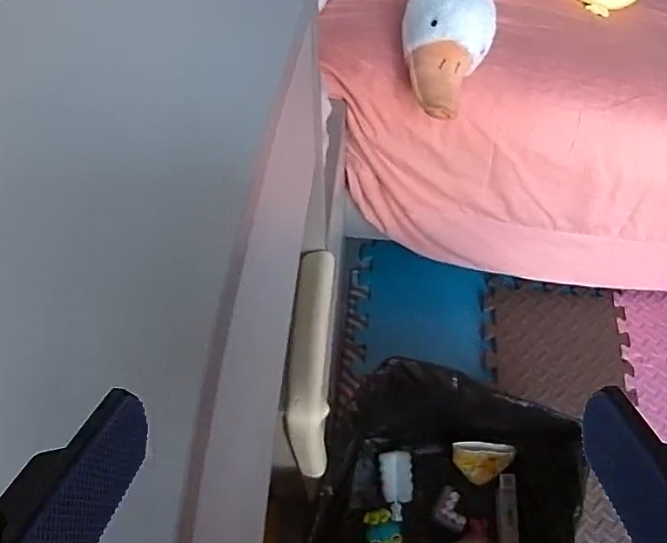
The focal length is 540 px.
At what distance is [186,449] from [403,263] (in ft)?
3.205

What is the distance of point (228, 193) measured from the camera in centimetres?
21.5

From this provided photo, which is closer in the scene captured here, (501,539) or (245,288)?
(245,288)

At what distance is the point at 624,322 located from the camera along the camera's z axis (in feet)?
3.288

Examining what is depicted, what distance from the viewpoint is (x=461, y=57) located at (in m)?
0.682

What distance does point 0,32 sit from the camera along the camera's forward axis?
1.048ft

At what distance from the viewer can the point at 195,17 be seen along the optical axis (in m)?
0.303

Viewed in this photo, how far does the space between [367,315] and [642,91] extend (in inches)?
25.65

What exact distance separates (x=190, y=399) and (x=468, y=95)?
2.248 ft

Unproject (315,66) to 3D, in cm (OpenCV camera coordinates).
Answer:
(-1.4, -14.7, 36.9)

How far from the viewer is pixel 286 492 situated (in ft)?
2.621

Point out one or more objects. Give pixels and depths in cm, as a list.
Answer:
- worktop (17, 189): 22.1 cm
- bin (436, 519): 78.1 cm

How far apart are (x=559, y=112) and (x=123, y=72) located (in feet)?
2.168

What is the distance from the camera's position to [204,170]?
0.733 ft

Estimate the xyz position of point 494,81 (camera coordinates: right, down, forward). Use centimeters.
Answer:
(23.4, -27.9, 73.1)

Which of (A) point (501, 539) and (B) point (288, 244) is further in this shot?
(A) point (501, 539)

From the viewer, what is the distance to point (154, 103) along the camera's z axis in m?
0.252

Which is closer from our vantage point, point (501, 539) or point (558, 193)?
point (501, 539)
